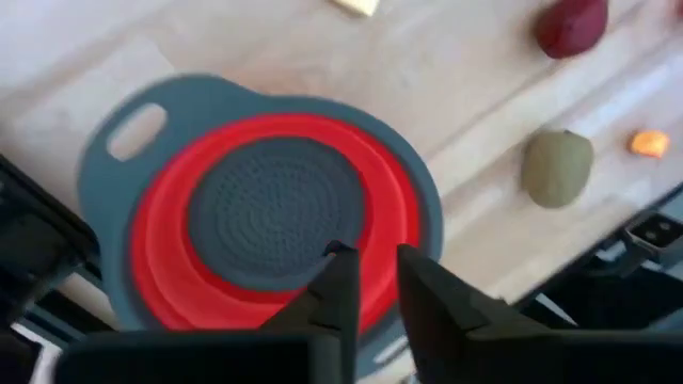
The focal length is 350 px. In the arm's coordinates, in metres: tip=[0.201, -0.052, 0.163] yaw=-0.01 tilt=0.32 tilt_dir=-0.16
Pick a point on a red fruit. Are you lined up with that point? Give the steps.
Red fruit: pixel (572, 22)
Where the gripper would land: (286, 137)
Offset right in the picture: about 0.209 m
Offset up in the picture: about 0.079 m
Picture right, in the arm's axes = (cos(yaw), sin(yaw)) = (cos(-0.01), sin(-0.01)) = (1.000, -0.010)
Picture up, in the arm's axes = (-sin(yaw), cos(yaw)) = (0.010, 1.000)
Move = offset right * picture right + offset up * picture up = 0.209 * (1.000, -0.010) + 0.079 * (0.010, 1.000) = (0.210, 0.077) m
Goal = tip + move = (0.201, -0.052) + (0.210, 0.077) = (0.411, 0.025) m
Length of the move = sqrt(0.210^2 + 0.077^2) = 0.224 m
Lined up (within 0.02 m)? 0.224 >= 0.02, so no
